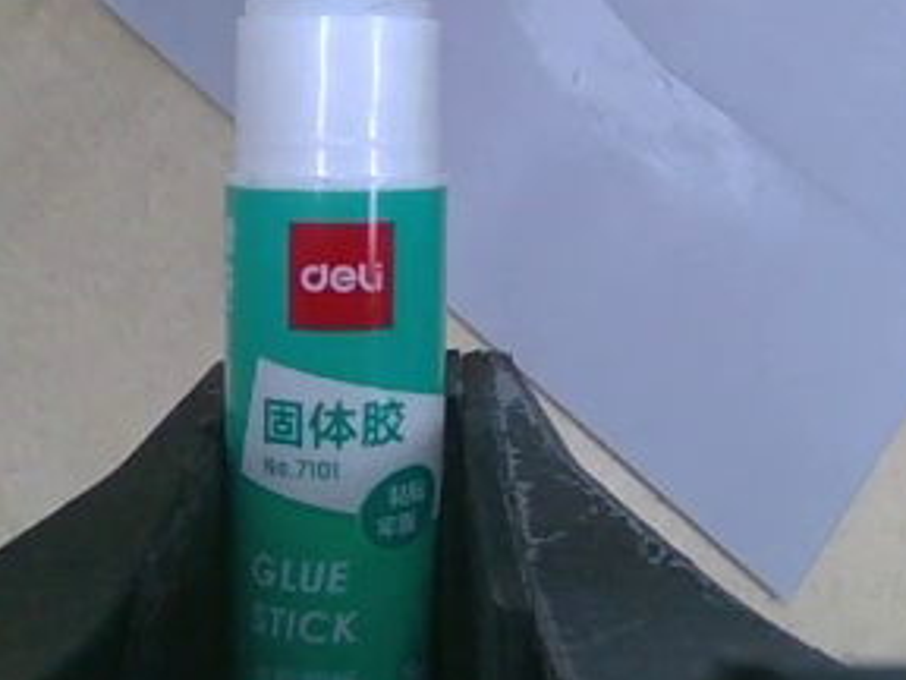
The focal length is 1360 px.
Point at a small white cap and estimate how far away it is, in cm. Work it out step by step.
Position in the image: (335, 48)
Edges: (237, 88), (435, 88)
Apparent span = 435 - 237 = 198 px
Physical span ~ 1.7 cm
Distance from the camera = focal length * physical span / apparent span = 1360 * 1.7 / 198 = 11.7 cm
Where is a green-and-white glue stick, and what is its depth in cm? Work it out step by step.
Position in the image: (335, 190)
Edges: (231, 440), (438, 440)
Apparent span = 438 - 231 = 207 px
Physical span ~ 1.7 cm
Distance from the camera = focal length * physical span / apparent span = 1360 * 1.7 / 207 = 11.2 cm
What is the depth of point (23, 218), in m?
0.292
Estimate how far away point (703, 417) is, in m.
0.332
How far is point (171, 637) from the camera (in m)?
0.087
